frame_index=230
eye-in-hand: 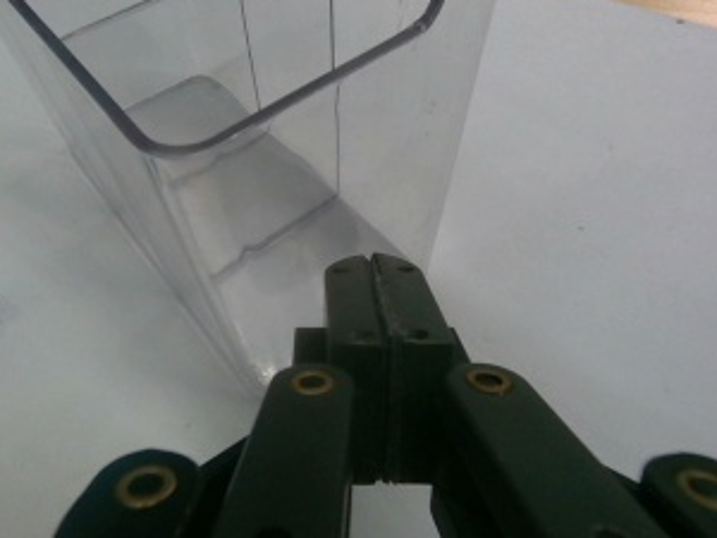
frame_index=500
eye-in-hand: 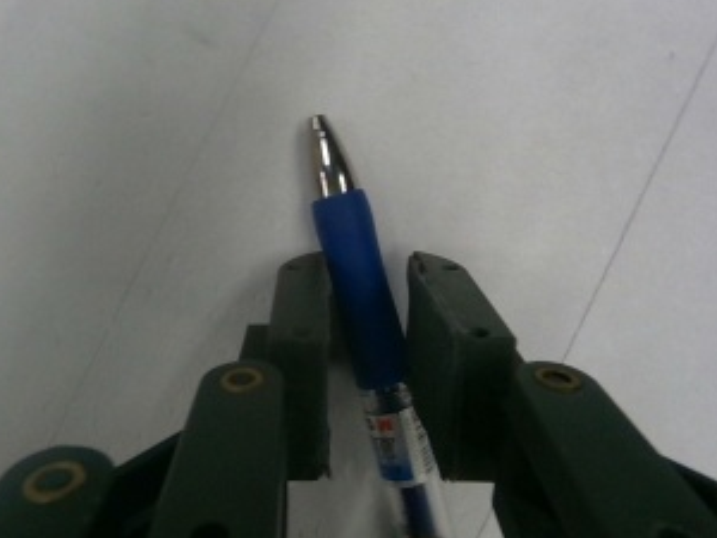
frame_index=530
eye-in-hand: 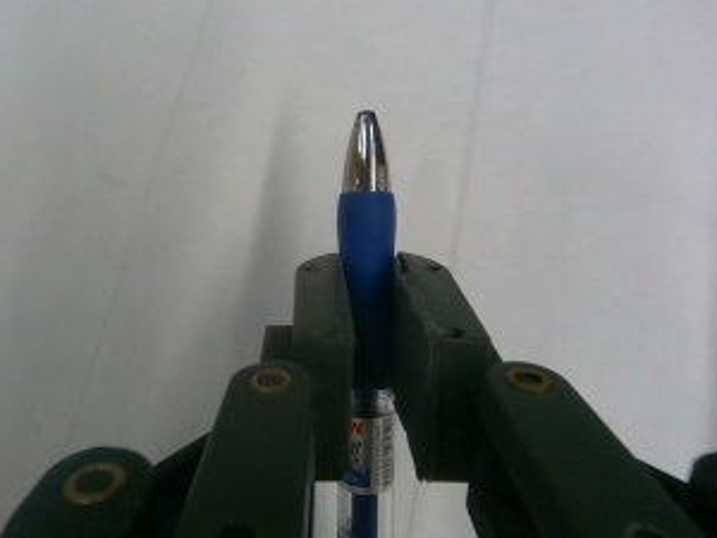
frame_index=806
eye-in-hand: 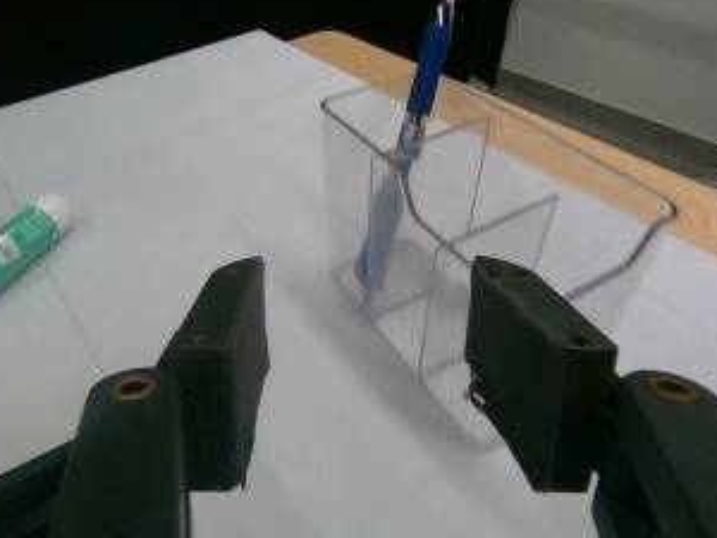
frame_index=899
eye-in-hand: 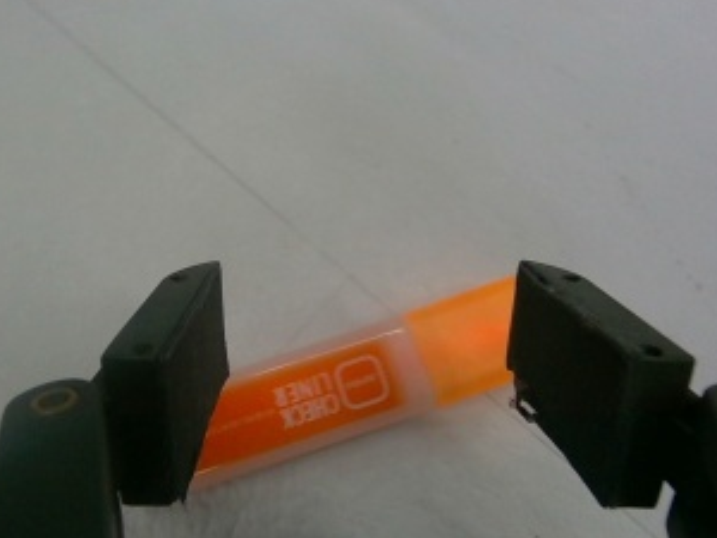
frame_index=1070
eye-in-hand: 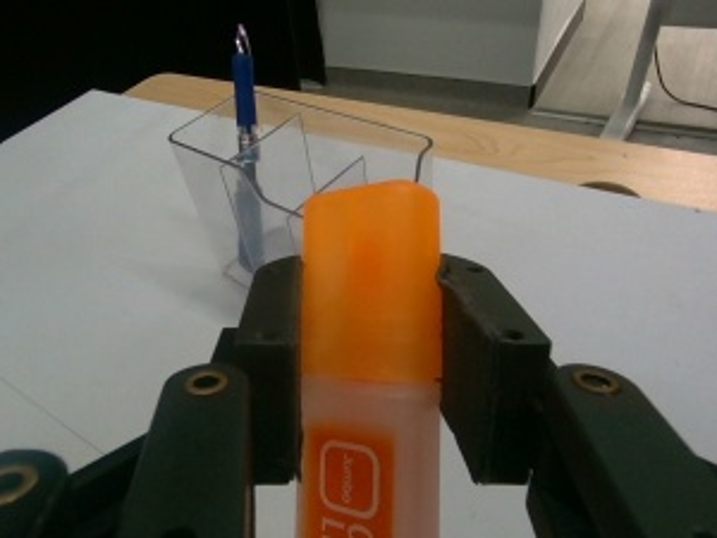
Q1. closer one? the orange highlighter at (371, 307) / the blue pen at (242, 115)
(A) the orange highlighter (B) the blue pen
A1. (A)

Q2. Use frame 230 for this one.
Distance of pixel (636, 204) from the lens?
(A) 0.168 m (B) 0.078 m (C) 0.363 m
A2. (A)

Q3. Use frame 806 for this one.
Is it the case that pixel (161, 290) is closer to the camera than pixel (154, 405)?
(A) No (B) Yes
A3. (A)

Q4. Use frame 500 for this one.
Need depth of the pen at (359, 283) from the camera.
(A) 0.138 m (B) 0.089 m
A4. (B)

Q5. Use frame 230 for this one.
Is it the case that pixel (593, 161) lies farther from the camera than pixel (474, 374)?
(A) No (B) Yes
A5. (B)

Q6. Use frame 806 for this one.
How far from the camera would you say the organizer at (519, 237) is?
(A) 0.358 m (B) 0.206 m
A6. (B)

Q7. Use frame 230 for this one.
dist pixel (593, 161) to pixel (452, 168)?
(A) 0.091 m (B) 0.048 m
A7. (B)

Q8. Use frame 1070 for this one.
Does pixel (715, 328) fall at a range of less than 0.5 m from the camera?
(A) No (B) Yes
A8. (B)

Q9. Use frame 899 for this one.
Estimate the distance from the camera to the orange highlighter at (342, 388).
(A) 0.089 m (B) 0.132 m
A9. (B)

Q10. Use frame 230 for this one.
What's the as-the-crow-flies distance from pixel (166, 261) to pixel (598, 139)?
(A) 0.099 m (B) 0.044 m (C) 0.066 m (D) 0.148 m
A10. (D)

